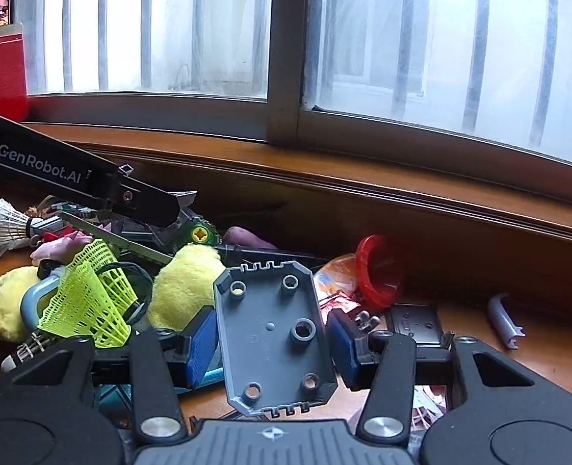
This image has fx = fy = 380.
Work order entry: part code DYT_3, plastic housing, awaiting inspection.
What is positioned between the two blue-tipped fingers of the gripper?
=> A grey plastic plate with notched edges and several raised round posts is between the gripper's fingers.
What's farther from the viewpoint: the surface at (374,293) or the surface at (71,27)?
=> the surface at (71,27)
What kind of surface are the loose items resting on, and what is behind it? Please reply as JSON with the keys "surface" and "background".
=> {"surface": "brown wooden surface", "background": "window with a dark frame"}
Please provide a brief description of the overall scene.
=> A black robotic gripper is in the foreground, in front of a cluttered wooden surface beside a window. Assorted items are piled on the surface, including yellow plush pieces, a yellow-green mesh object and a red round object. Daylight comes through the window, where vertical bars are visible.
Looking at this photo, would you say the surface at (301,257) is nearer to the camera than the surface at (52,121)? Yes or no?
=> yes
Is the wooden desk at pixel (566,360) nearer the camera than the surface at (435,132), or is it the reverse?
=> the wooden desk at pixel (566,360)
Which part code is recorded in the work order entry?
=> DYT_3
